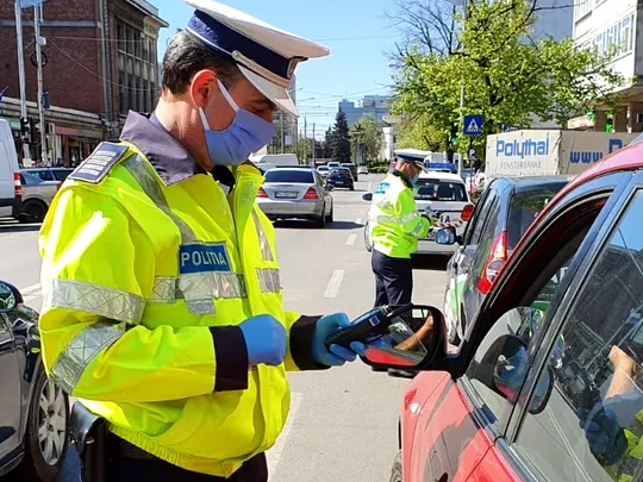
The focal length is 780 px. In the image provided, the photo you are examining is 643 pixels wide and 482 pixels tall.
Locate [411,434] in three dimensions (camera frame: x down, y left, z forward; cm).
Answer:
(68, -32, 268)

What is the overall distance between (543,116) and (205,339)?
3095cm

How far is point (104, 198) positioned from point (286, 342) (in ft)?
1.73

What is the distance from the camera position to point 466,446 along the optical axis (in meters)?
2.06

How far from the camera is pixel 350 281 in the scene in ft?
37.5

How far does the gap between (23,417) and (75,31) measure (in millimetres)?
50049

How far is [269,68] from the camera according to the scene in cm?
203

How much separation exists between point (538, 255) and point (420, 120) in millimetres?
44581

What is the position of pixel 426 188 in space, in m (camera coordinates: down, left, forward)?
(-1.02, -2.08, 15.07)

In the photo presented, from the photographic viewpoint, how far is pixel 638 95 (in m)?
31.4

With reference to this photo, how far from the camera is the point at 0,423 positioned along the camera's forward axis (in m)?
3.75

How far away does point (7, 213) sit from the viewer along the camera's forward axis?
21237 millimetres

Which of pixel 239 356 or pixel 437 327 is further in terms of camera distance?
pixel 437 327

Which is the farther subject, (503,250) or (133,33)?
(133,33)

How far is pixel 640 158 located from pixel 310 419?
4130mm

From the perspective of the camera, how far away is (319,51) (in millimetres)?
2161

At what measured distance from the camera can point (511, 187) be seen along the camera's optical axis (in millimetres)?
6474

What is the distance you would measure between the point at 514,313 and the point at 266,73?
3.26 ft

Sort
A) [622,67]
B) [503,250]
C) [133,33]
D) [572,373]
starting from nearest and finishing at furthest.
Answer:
[572,373] → [503,250] → [622,67] → [133,33]

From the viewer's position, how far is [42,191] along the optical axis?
866 inches

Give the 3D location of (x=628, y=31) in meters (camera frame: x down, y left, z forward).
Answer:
(-8.16, -11.95, 29.54)

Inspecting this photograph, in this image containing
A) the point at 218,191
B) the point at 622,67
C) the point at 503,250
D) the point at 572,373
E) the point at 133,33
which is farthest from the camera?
the point at 133,33

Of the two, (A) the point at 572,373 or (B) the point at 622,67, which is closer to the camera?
(A) the point at 572,373
